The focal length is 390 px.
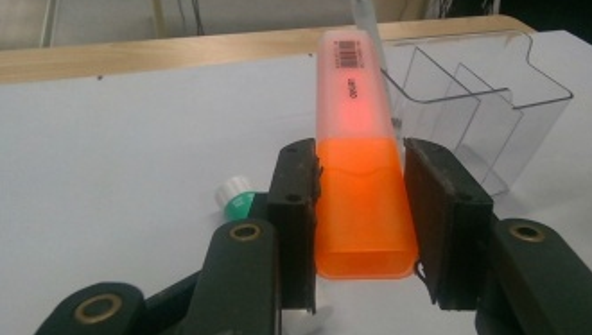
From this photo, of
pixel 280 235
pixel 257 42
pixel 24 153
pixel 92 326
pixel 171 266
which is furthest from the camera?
pixel 257 42

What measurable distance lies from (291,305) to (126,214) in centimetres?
19.3

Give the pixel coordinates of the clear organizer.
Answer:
[481,103]

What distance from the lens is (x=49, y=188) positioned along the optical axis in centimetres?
25.5

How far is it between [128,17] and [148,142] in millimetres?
2003

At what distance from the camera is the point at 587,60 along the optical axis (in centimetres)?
47.2

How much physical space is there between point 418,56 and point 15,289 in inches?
9.93

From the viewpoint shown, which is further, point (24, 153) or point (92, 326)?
point (24, 153)

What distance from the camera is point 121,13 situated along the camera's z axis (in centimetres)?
203.4

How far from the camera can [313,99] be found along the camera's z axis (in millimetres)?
353

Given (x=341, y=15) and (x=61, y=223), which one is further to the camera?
(x=341, y=15)

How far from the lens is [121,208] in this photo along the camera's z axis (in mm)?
248

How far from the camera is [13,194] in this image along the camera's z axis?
250 mm

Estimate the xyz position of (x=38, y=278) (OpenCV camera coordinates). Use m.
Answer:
(-0.133, 0.058, 0.210)

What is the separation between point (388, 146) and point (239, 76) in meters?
0.294

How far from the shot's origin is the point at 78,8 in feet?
6.679

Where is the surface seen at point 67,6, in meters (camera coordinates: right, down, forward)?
(-1.154, -0.819, 2.037)

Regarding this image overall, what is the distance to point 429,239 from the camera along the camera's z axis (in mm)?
77
